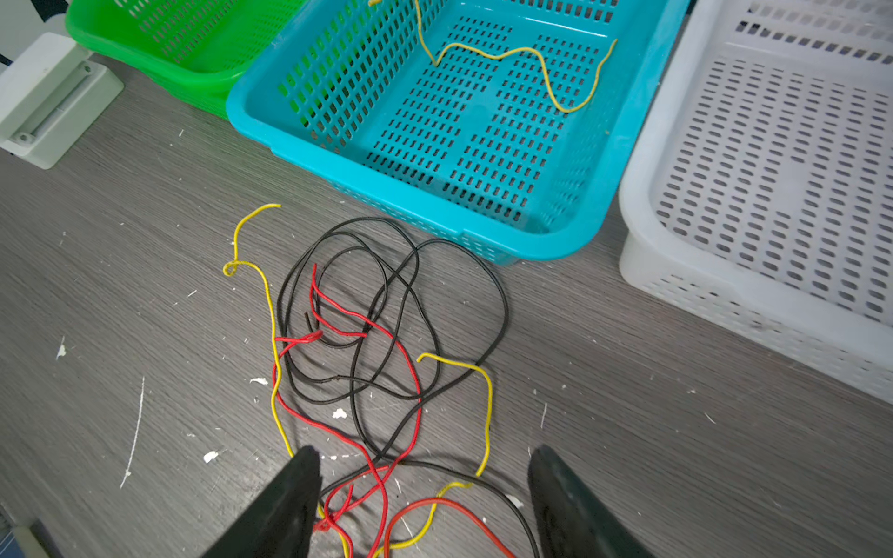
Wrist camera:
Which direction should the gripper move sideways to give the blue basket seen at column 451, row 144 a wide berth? Left
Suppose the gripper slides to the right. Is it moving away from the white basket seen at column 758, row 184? No
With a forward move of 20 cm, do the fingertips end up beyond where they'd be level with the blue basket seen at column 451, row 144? No
